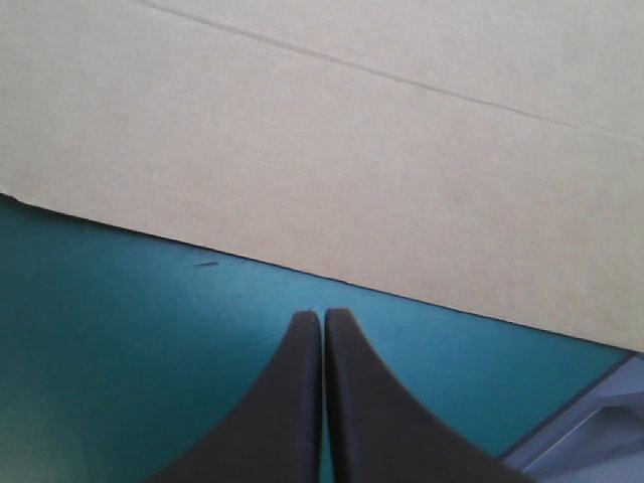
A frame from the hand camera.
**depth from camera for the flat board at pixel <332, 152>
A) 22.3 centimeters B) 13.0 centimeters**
A

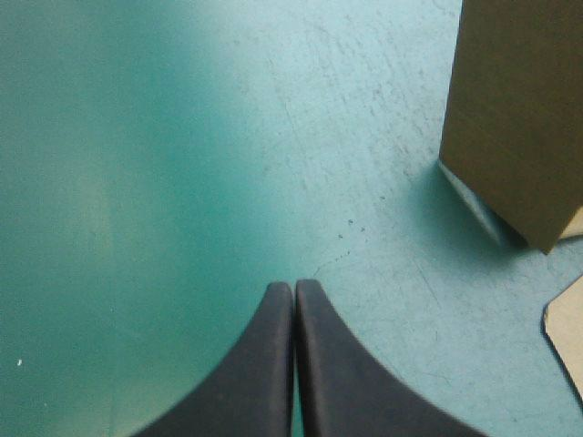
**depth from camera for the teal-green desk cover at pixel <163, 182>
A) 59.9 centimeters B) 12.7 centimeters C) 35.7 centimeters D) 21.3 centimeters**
C

